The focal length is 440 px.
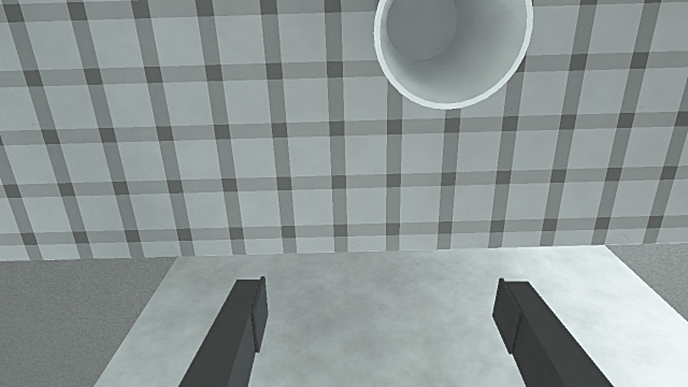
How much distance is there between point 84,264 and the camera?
3.760ft

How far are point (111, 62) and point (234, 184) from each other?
127mm

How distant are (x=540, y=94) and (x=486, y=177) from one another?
7.6 centimetres

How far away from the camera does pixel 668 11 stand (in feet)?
1.035

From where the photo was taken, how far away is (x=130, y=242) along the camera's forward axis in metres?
0.388

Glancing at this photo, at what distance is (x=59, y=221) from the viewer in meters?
0.380

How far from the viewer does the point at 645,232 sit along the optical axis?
386mm

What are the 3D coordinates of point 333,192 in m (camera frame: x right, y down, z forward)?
(-0.009, 0.000, 0.370)

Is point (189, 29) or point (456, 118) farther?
point (456, 118)

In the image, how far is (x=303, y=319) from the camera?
0.688 m

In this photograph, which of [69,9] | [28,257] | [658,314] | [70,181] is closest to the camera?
[69,9]

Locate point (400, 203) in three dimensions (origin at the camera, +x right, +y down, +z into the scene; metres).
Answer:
(0.048, 0.009, 0.374)

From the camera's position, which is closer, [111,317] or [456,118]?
[456,118]

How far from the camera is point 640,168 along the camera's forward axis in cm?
36.3

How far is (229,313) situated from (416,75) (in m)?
0.222

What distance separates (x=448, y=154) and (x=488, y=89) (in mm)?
121

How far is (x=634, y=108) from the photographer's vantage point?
34.3 cm
